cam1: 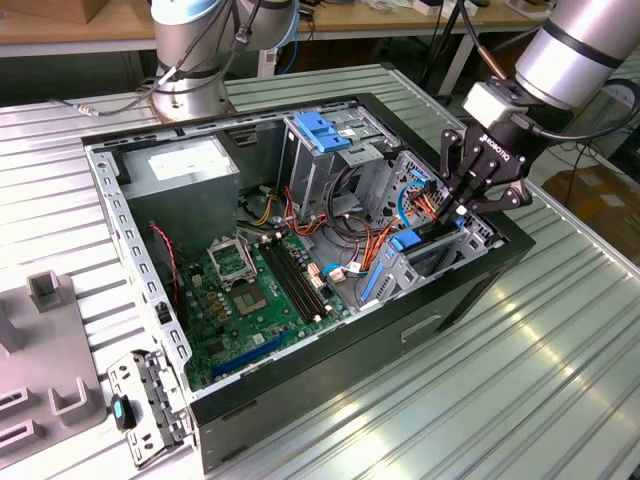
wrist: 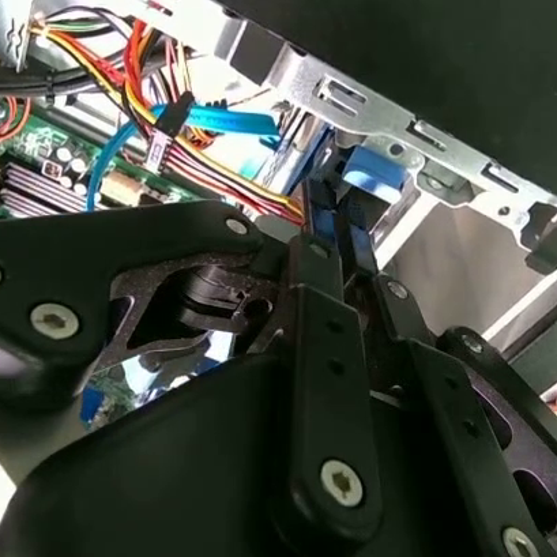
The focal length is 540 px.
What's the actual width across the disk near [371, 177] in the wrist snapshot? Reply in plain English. Around 1.0 centimetres, I'd say.
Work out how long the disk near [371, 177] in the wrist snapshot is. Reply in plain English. My estimate is 1.7 centimetres.
